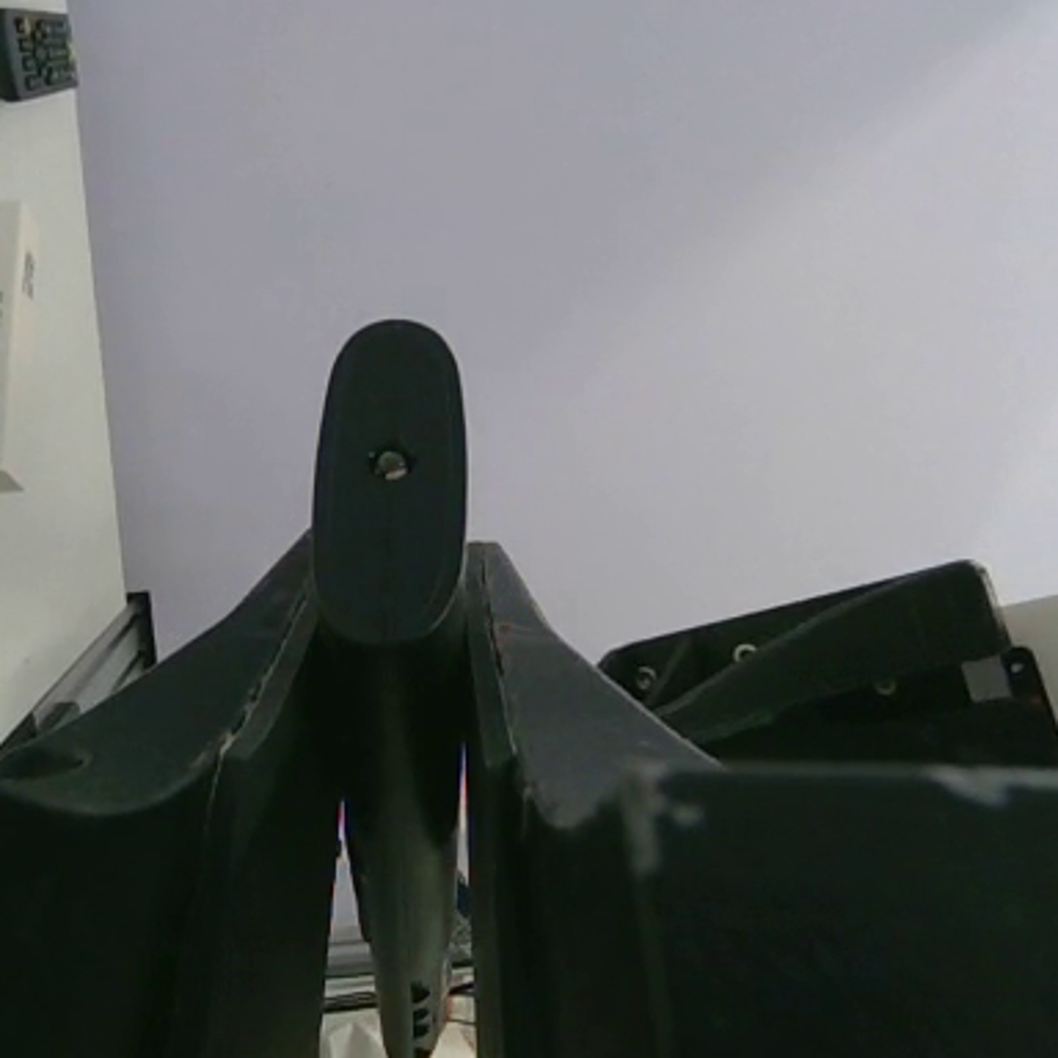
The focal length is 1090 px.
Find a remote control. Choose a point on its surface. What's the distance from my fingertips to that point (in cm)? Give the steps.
Where the fingertips would meet: pixel (404, 556), depth ≈ 14.9 cm
Remote control: pixel (20, 48), depth ≈ 56.8 cm
Forward = object depth - fingertip depth = 56.8 - 14.9 = 41.9 cm
Right of the fingertips ≈ -21.7 cm
Down from the fingertips ≈ -21.9 cm
Straight-line distance = sqrt(forward^2 + right^2 + down^2) = sqrt(41.9^2 + (-21.7)^2 + (-21.9)^2) = 52.0 cm
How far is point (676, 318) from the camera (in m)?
0.85
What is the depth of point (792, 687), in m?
0.25
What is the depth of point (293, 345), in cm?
82.8
